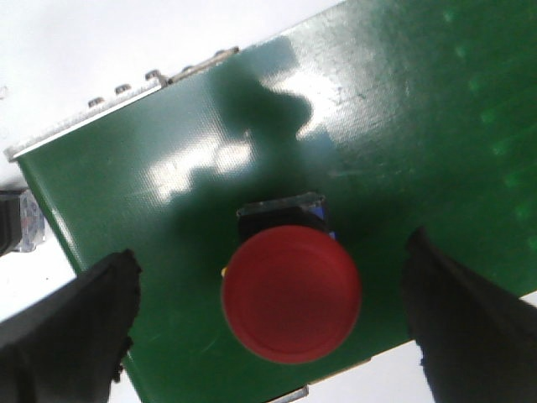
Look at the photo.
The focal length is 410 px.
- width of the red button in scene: 4.0 centimeters
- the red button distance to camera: 11.7 centimeters
